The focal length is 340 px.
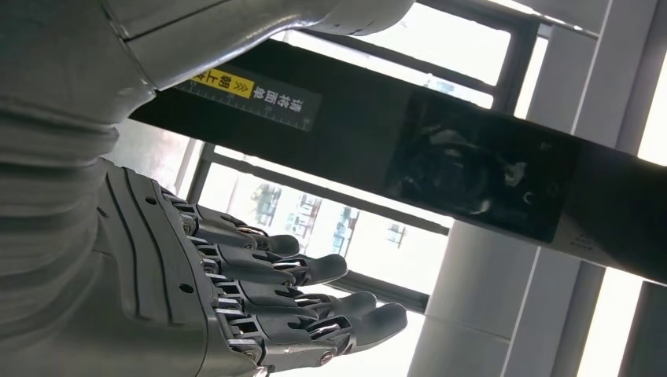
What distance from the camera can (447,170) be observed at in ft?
1.453

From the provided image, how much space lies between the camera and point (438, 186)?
1.457 ft

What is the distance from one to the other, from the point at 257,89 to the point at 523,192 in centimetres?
37.3

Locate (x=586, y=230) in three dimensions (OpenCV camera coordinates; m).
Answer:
(0.353, 0.053, 0.466)

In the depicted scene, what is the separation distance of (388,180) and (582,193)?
10.74 inches

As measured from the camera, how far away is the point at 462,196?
0.448m

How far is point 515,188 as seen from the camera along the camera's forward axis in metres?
0.452

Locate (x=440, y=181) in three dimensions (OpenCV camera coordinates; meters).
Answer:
(0.142, -0.015, 0.444)

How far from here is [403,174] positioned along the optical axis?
1.438 feet

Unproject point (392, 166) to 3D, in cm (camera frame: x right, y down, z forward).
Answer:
(7.8, -3.4, 43.6)

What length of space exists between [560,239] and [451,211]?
163 mm

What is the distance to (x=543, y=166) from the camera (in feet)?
1.484

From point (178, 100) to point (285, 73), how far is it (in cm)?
13.2

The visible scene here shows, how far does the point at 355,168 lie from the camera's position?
43.2 centimetres

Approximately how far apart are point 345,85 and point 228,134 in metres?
0.157

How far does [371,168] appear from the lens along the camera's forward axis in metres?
0.434

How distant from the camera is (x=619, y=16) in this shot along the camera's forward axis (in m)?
2.287

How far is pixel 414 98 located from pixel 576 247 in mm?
309
